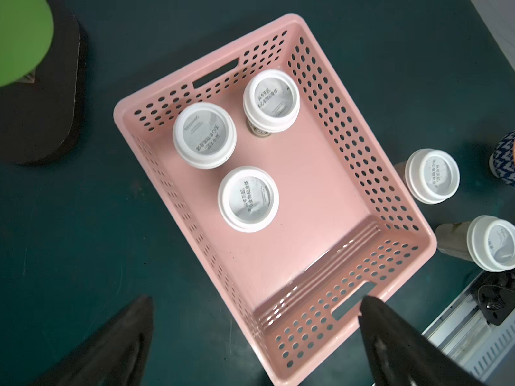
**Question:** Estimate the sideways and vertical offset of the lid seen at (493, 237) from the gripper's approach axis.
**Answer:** To line the gripper up with the lid seen at (493, 237) in its own frame, it should move 32.5 centimetres to the right and 10.5 centimetres down.

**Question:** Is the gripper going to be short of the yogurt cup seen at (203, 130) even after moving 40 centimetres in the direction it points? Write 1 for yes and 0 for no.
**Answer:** 0

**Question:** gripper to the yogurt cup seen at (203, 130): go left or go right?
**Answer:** Left, no doubt.

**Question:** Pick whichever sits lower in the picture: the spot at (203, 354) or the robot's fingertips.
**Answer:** In the picture, the spot at (203, 354) appears lower than the robot's fingertips.

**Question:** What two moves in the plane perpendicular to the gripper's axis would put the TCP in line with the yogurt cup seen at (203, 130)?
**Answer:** The gripper should go 6.0 centimetres to the left and 3.1 centimetres up.

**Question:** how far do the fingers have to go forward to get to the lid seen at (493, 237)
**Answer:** I'd say 17.2 centimetres.

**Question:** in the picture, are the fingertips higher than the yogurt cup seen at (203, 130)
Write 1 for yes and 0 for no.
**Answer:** 0.

